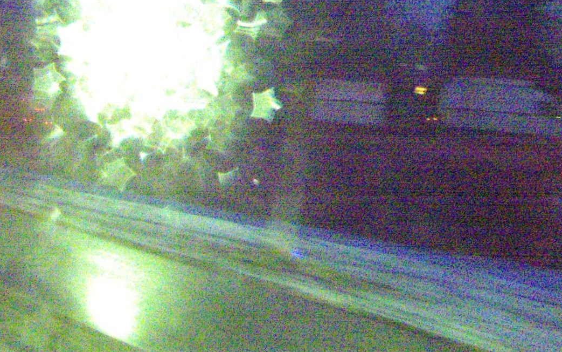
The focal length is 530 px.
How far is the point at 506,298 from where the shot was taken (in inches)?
357

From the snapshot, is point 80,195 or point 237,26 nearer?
point 237,26

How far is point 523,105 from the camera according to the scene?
22839 mm

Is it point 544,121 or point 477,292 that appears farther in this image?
point 544,121

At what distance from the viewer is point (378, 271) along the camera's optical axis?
32.5 ft

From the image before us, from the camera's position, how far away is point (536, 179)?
1933 cm

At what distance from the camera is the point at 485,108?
23090 millimetres

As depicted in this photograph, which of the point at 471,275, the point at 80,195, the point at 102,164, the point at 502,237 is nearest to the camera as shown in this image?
the point at 471,275

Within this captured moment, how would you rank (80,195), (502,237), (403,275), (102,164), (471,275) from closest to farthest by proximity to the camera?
1. (403,275)
2. (471,275)
3. (80,195)
4. (502,237)
5. (102,164)

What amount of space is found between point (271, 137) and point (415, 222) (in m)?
6.10

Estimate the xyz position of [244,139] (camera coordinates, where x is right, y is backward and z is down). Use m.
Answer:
(-1.50, -21.32, -1.41)

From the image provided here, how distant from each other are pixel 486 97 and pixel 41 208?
62.2 feet

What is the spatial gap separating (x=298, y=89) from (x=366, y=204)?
12.3m

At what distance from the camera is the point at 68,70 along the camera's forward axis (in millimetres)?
39453

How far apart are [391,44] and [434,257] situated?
8457mm

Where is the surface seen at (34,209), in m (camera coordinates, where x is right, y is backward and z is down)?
(-4.59, -9.46, 0.60)

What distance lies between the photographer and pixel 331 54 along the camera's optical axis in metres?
8.31

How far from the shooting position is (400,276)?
9.76 meters

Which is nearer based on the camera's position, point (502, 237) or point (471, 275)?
point (471, 275)

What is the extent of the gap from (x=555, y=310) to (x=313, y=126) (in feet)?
42.9

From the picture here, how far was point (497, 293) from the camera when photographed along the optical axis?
9339 millimetres

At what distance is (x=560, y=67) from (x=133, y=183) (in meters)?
31.5

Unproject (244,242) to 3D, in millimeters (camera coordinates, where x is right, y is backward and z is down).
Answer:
(-761, -10737, 1273)
